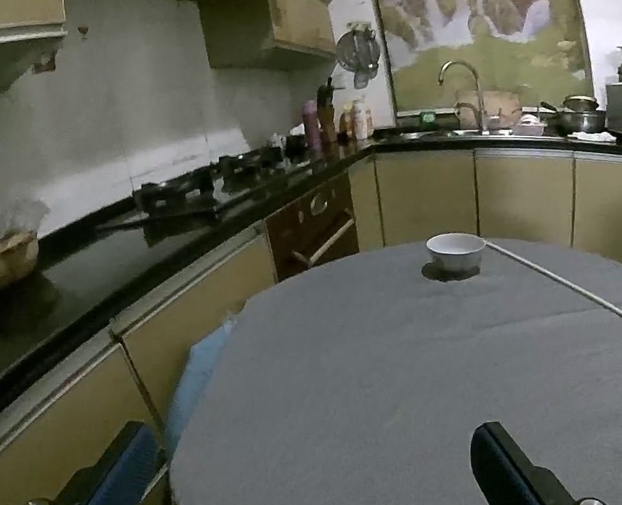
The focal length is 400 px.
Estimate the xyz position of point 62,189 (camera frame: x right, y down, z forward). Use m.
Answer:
(-0.689, -0.201, 0.960)

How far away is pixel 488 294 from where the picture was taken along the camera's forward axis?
0.645 meters

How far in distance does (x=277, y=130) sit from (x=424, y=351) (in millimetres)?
1777

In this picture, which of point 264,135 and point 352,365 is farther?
point 264,135

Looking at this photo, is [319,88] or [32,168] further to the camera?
[319,88]

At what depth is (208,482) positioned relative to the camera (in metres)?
0.364

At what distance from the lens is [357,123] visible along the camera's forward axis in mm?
2061

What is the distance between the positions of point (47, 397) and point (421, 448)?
0.436m

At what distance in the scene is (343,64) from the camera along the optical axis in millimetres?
2083

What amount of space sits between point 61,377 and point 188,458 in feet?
0.621

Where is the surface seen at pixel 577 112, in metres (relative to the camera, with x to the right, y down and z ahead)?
(1.241, -0.714, 1.508)

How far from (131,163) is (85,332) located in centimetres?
91.6

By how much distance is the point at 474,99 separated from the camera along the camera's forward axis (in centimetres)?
193.9

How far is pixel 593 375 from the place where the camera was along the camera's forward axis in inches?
15.87

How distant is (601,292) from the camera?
0.581m

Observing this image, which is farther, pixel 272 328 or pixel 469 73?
pixel 469 73

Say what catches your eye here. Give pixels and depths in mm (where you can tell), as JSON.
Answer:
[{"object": "gas hob", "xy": [195, 189], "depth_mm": 996}, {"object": "long thin white stick", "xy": [615, 310], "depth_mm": 515}, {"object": "black countertop", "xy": [51, 284], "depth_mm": 602}, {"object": "sink", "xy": [468, 127]}, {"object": "grey cloth", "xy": [377, 421], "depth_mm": 420}, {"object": "white bowl", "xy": [455, 251], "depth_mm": 754}]

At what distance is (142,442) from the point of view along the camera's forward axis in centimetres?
9.6
